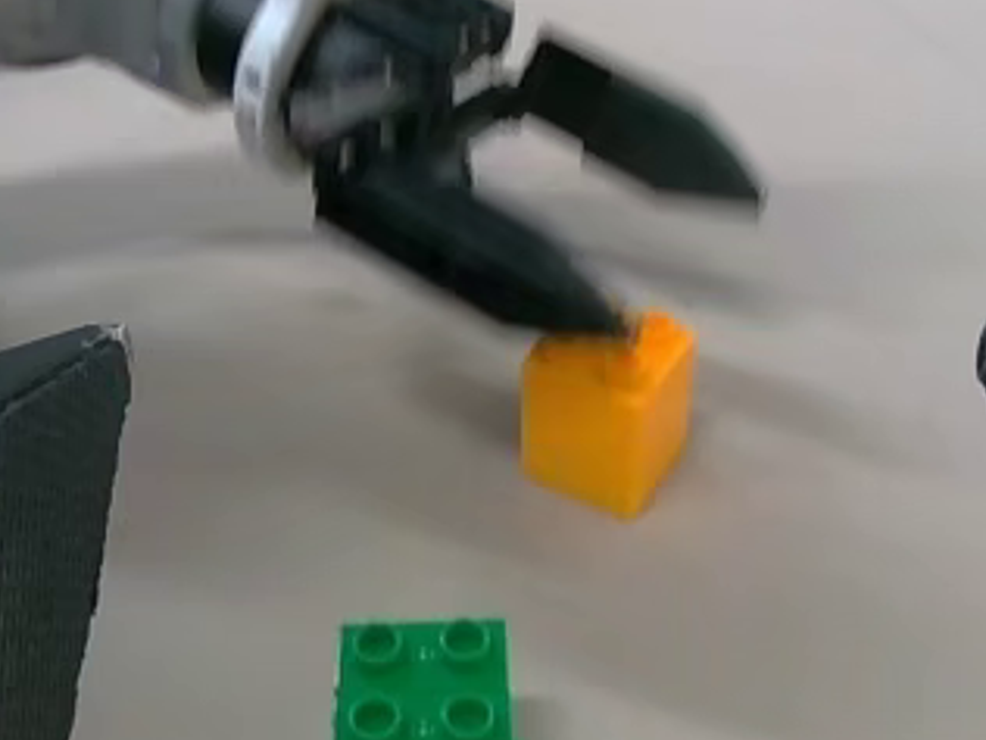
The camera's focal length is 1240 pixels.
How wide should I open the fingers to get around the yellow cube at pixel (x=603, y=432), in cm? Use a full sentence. A grasp on the yellow cube at pixel (x=603, y=432) requires a jaw opening of about 4.0 centimetres.
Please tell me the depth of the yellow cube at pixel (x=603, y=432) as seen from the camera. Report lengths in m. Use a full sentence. The yellow cube at pixel (x=603, y=432) is at a depth of 0.280 metres.
